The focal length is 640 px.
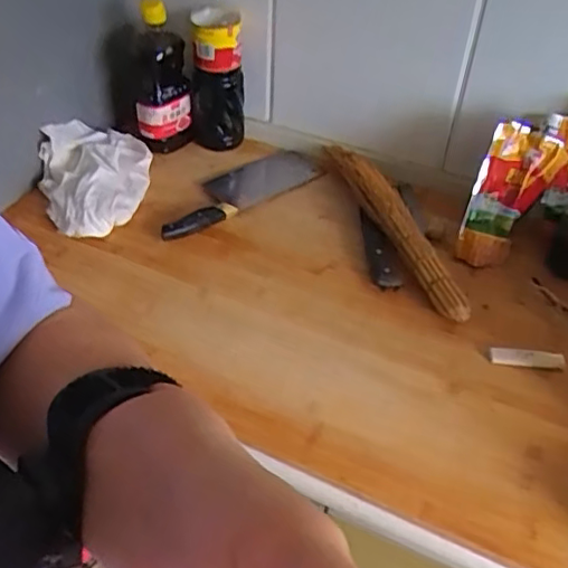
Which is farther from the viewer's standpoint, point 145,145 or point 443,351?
point 145,145

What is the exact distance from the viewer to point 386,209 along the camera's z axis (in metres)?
0.906

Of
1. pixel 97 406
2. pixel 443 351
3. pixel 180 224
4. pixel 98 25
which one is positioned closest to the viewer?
pixel 97 406

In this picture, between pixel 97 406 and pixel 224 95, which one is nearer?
pixel 97 406

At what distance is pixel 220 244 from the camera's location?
910 millimetres

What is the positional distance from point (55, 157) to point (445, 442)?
669mm

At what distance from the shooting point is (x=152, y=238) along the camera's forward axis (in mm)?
900

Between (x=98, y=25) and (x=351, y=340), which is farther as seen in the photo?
(x=98, y=25)

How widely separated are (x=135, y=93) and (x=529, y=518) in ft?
2.565

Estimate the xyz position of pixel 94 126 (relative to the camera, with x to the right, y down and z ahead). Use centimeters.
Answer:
(-30.3, -25.1, 101.6)

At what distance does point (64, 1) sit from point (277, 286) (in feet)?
1.859

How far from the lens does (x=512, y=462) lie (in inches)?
26.55

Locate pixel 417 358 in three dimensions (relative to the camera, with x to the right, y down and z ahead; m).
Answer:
(0.159, 0.088, 0.766)

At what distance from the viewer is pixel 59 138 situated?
93.6 cm

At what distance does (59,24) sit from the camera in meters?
0.996

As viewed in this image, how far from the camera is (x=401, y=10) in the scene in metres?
0.703

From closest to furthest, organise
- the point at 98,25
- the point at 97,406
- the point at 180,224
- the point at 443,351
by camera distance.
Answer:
the point at 97,406 < the point at 443,351 < the point at 180,224 < the point at 98,25

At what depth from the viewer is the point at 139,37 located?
37.84 inches

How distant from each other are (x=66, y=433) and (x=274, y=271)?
64.9 centimetres

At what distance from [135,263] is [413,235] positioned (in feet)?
1.236

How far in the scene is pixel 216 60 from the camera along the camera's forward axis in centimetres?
95.3

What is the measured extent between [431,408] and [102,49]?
727 millimetres

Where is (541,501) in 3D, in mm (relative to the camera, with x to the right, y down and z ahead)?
(255, 215, 643)
